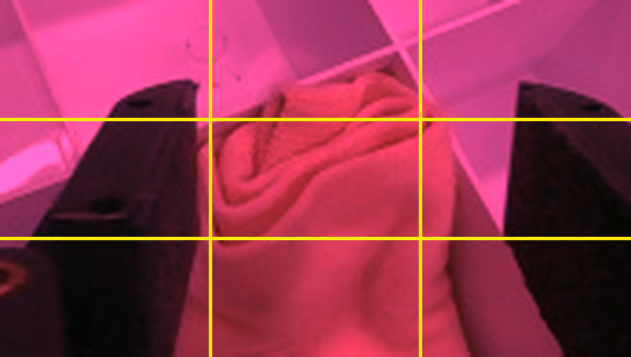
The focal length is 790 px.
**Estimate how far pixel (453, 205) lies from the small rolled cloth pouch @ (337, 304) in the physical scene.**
Going straight from the small rolled cloth pouch @ (337, 304) to pixel (453, 205) covers 2.9cm.

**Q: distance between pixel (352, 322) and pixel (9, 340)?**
The segment joining pixel (352, 322) and pixel (9, 340) has a length of 9.6cm.

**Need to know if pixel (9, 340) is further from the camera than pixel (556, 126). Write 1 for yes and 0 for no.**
0

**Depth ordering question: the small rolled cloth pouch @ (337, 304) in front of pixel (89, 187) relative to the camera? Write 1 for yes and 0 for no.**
0

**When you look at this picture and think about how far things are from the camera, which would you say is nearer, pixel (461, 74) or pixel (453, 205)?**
Of pixel (461, 74) and pixel (453, 205), the camera is closer to pixel (453, 205).

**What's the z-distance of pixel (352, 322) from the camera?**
By my estimate, pixel (352, 322) is 15.0cm from the camera.

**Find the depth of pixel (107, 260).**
Looking through the camera, pixel (107, 260) is about 7.2cm away.

